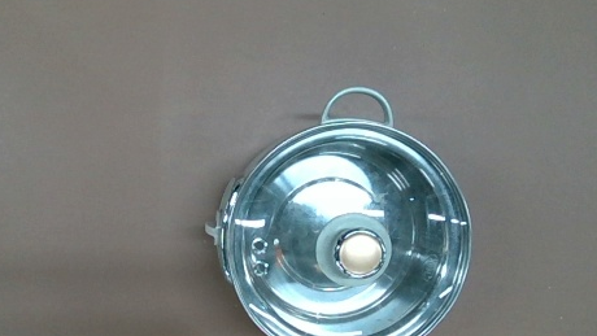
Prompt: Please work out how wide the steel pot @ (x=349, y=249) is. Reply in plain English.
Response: Somewhere near 24 centimeters.

